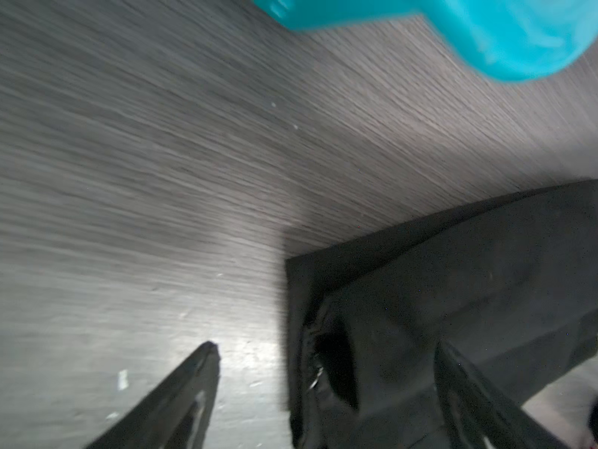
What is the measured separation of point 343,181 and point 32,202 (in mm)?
138

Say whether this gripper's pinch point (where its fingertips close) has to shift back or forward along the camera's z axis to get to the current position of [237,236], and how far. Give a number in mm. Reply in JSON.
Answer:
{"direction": "forward", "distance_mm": 40}

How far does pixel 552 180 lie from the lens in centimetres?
23.6

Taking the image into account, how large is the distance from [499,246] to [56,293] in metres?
0.272

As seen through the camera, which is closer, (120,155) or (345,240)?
(120,155)

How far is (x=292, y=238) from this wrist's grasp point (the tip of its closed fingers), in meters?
0.066

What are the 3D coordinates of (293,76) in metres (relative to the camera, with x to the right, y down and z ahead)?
(-0.002, -0.071, 0.127)

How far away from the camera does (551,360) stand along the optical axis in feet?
0.896

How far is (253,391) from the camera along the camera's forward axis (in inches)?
6.33

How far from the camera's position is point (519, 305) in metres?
0.186

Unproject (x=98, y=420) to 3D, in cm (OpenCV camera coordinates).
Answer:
(-9.4, 8.7, 13.3)

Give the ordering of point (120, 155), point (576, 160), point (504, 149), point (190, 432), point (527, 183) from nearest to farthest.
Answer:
point (190, 432) → point (120, 155) → point (504, 149) → point (527, 183) → point (576, 160)

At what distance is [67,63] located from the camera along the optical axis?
3.92 inches

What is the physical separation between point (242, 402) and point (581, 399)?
0.623 metres

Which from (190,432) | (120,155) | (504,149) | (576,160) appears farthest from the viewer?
(576,160)

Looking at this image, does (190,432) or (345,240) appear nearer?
(190,432)

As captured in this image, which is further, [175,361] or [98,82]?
[175,361]

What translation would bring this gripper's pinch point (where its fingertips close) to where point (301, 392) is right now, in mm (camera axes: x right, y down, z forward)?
(-6, 57, 76)

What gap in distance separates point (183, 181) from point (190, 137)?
1.9 centimetres

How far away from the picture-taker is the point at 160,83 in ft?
0.360

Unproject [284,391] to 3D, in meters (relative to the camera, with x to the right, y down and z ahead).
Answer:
(-0.008, 0.101, 0.169)

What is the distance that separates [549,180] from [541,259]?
9.5 centimetres

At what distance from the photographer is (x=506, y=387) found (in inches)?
9.96

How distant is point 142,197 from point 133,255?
0.083ft

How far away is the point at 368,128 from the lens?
149 mm

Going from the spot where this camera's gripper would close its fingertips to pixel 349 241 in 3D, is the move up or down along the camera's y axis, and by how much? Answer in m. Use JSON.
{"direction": "up", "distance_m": 0.038}

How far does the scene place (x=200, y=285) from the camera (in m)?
0.135
